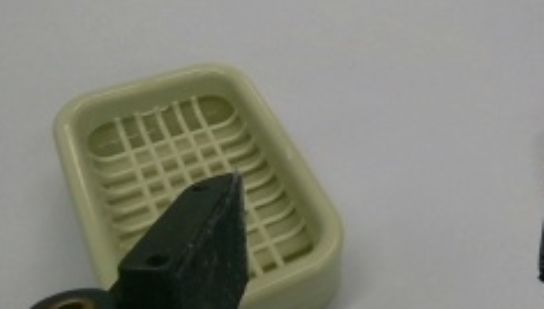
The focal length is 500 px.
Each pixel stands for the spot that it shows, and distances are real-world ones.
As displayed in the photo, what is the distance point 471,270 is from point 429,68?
137 millimetres

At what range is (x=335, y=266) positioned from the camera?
18.2 centimetres

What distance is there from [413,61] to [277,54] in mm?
82

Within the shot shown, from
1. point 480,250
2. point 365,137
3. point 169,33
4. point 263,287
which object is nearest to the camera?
point 263,287

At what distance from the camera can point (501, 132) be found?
0.258 metres

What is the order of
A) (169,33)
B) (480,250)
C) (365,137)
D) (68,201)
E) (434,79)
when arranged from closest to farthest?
(480,250) < (68,201) < (365,137) < (434,79) < (169,33)

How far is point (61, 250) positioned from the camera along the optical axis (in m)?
0.216

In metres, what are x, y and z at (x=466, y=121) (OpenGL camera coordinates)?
(0.107, 0.019, -0.264)

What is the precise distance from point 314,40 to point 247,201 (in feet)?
0.457

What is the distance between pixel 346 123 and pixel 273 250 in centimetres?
9.6

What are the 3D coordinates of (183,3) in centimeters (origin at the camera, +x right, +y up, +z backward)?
(-5.5, 9.7, -33.7)

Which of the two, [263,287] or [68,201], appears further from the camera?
[68,201]

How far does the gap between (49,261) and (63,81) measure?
0.368 ft

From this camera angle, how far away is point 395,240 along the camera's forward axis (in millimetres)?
215

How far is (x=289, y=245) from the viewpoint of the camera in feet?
0.639

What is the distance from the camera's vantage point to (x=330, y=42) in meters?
0.311

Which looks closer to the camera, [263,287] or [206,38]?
[263,287]

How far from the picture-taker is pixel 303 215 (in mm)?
198

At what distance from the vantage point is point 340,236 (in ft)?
0.600

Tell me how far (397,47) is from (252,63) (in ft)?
0.298

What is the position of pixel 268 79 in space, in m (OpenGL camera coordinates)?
(-0.001, 0.042, -0.288)

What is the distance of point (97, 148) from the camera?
23.2 cm

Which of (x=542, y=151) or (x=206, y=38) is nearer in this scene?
(x=542, y=151)
